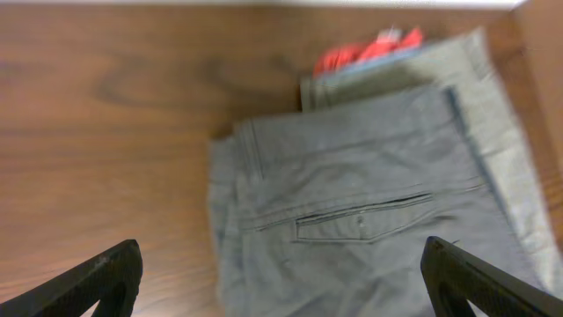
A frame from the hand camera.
**Question:** Looking at this frame, should the TCP go left to align with the grey fabric located at (347, 180)?
**Answer:** No.

**Question:** how far in front of the tool tip is the grey fabric located at (347, 180), along the approach
**Answer:** Approx. 6.2 inches.

